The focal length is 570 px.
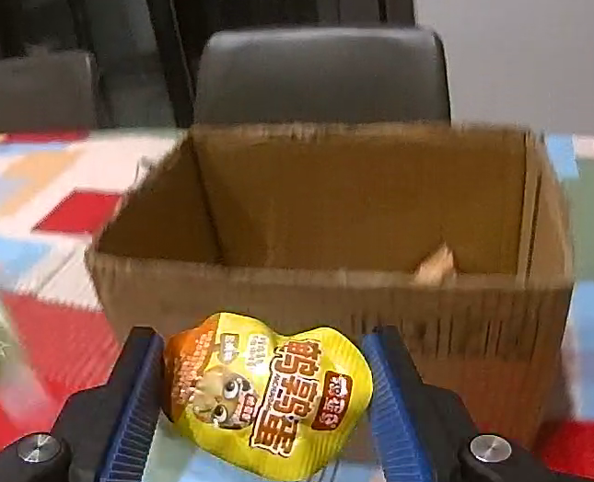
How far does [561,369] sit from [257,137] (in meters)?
0.263

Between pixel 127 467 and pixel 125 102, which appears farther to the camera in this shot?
pixel 125 102

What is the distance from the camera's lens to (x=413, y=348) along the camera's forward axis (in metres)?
0.246

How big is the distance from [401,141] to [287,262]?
13.3 cm

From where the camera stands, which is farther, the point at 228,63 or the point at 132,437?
the point at 228,63

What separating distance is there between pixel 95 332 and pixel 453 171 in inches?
12.25

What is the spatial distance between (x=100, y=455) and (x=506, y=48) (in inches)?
56.05

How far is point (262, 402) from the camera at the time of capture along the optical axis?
0.112 metres

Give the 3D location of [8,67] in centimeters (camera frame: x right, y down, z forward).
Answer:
(-52.9, -31.2, 91.3)

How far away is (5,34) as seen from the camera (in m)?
1.830

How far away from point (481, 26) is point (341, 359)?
53.55 inches

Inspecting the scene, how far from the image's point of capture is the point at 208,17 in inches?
137.49

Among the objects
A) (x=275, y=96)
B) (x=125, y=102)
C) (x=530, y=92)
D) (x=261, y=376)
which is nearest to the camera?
(x=261, y=376)

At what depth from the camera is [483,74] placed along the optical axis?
1.354 metres

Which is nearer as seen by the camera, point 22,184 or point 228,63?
point 22,184

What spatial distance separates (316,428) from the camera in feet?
0.368

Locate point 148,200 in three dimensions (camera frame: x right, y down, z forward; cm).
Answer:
(-8.9, -2.4, 33.5)

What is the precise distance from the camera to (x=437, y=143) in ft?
1.119

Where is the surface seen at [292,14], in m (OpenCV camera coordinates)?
(-0.018, -1.401, 3.329)

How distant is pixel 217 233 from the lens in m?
0.427

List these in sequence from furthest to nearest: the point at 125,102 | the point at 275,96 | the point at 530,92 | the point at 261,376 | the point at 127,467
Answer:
the point at 125,102
the point at 530,92
the point at 275,96
the point at 261,376
the point at 127,467

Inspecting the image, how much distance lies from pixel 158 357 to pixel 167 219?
0.252 meters

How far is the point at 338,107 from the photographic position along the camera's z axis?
75.2 centimetres
